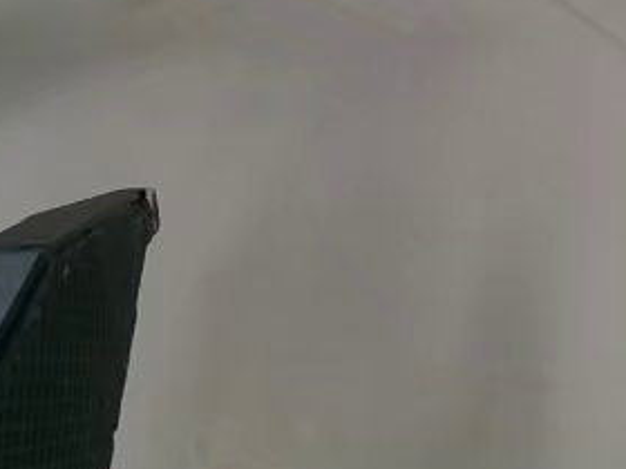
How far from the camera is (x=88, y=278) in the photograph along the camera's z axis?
8.4cm

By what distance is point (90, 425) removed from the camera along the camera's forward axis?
8.3cm

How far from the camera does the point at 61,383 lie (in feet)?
0.250

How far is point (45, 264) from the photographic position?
2.98 inches

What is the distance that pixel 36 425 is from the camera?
7.2cm

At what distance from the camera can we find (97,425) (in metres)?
0.085

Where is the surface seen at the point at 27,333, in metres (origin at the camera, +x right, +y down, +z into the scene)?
(-0.022, 0.007, 0.071)

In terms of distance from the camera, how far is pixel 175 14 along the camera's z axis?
0.397 meters

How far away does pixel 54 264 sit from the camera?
3.01 inches

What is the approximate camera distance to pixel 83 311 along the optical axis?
0.082 m
